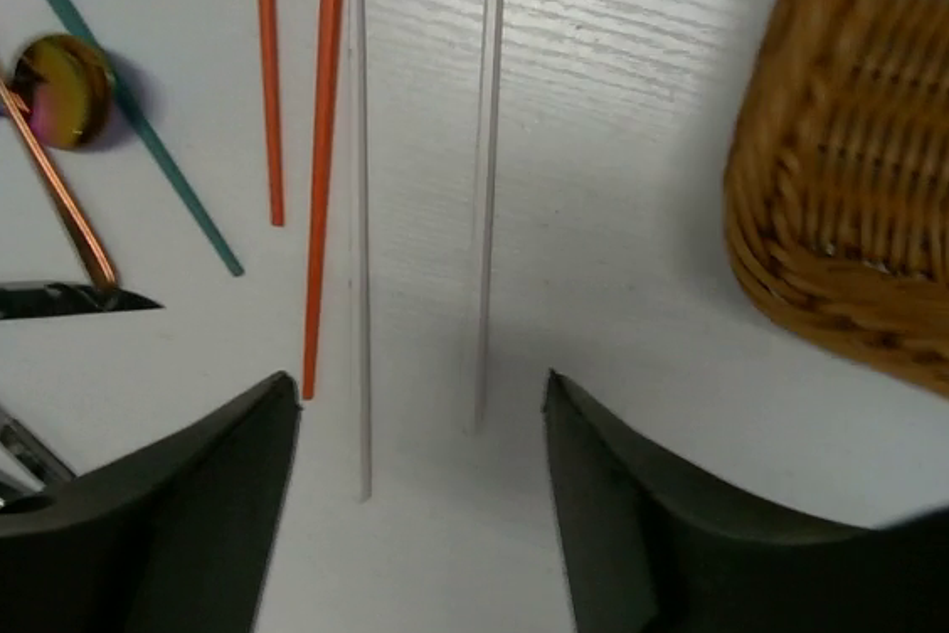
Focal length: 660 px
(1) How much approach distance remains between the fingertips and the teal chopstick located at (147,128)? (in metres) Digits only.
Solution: 0.145
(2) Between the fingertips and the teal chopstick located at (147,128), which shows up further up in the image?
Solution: The teal chopstick located at (147,128)
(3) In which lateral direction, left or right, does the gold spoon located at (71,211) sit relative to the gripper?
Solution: left
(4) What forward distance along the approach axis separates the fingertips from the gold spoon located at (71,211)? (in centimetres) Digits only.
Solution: 13.0
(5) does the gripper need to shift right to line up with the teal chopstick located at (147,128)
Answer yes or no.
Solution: No
